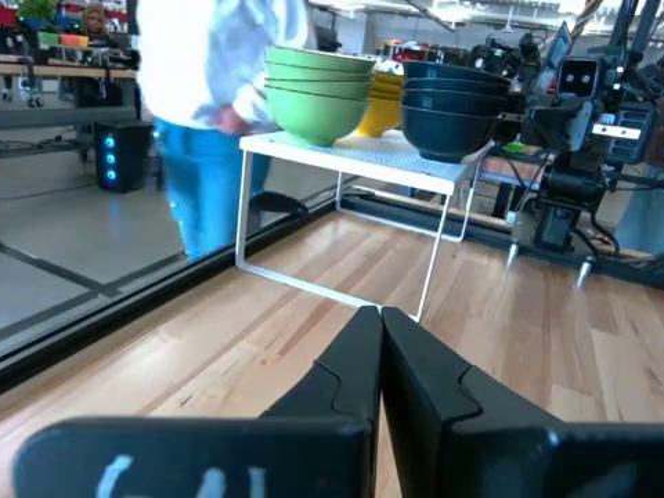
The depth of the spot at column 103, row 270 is 227.1 centimeters.
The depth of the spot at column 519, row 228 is 75.4 centimeters.
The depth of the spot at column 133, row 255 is 246.4 centimeters.
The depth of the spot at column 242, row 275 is 52.2 centimeters.
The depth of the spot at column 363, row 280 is 55.4 centimeters.
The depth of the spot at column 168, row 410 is 31.5 centimeters.
